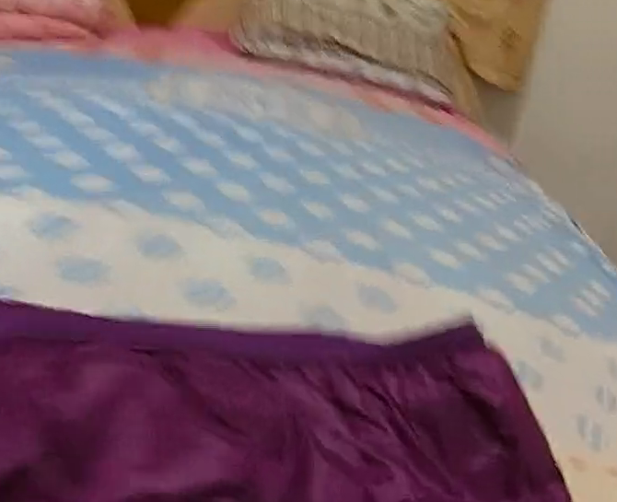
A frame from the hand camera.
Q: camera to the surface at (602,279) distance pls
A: 611 mm
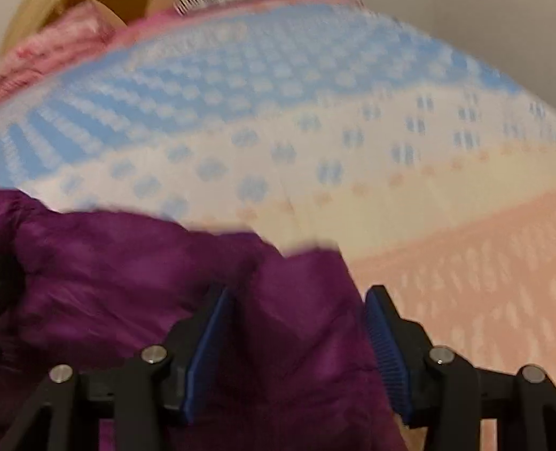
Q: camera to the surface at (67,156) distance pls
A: 395 mm
